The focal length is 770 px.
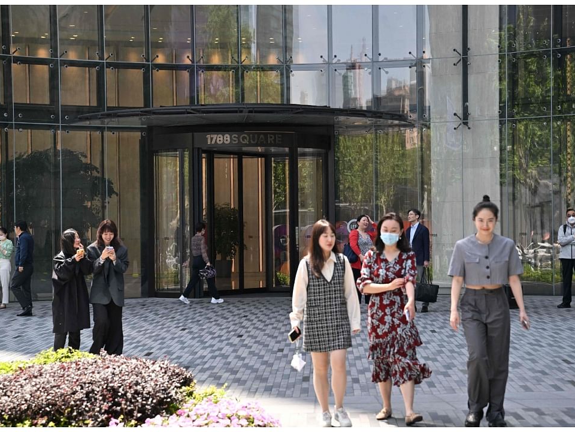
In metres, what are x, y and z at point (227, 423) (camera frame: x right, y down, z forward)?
(-0.42, 1.45, 5.39)

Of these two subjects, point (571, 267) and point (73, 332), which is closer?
point (73, 332)

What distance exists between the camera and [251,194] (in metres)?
18.3

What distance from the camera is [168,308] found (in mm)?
15784

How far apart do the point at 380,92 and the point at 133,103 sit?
19.6ft

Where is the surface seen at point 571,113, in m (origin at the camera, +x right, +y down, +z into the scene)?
(6.56, -2.36, 17.51)

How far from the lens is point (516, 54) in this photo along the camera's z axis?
1791 centimetres

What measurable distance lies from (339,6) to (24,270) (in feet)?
31.8

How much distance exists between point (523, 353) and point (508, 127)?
9333 millimetres

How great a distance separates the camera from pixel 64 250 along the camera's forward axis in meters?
8.79

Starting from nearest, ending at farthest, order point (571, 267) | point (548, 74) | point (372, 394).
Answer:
point (372, 394) → point (571, 267) → point (548, 74)

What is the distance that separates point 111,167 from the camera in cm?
1822

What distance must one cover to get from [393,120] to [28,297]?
904cm

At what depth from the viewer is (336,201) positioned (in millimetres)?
18892

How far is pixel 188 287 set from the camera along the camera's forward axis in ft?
53.9

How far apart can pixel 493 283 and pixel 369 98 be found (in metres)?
12.9

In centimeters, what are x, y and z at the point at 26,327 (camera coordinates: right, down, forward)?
(-453, 192, 1345)

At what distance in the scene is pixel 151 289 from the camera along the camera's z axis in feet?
58.7

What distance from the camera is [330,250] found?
22.1ft

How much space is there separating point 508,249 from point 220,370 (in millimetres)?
4209

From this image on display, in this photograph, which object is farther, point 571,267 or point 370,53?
point 370,53

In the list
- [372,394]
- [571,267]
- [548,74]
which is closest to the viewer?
[372,394]

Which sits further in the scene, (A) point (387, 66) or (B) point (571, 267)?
(A) point (387, 66)
